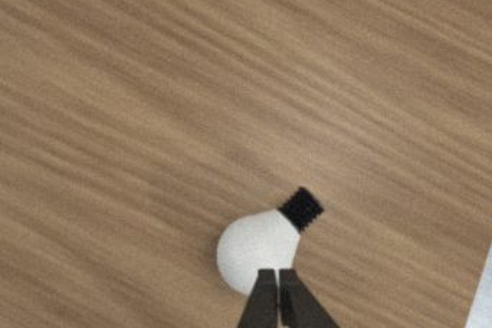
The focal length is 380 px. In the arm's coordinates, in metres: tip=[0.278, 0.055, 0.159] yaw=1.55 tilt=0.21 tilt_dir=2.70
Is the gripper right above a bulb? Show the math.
Bulb: at (265, 240)
Spot straight below the gripper: (253, 256)
Error right in the picture ≈ 0.008 m
Error up in the picture ≈ 0.009 m
Picture right, in the arm's axes = (cos(yaw), sin(yaw)) = (cos(1.55), sin(1.55)) = (0.021, 1.000)
Picture up, in the arm's axes = (-sin(yaw), cos(yaw)) = (-1.000, 0.021)
Move = error right × picture right + error up × picture up = 0.008 × (0.021, 1.000) + 0.009 × (-1.000, 0.021) = (-0.009, 0.008) m
Target = tip + move = (0.278, 0.055) + (-0.009, 0.008) = (0.269, 0.063) m
Length of the move = √((-0.009)² + 0.008²) = 0.012 m
Lined up (within 0.02 m)? 0.012 < 0.02, so yes
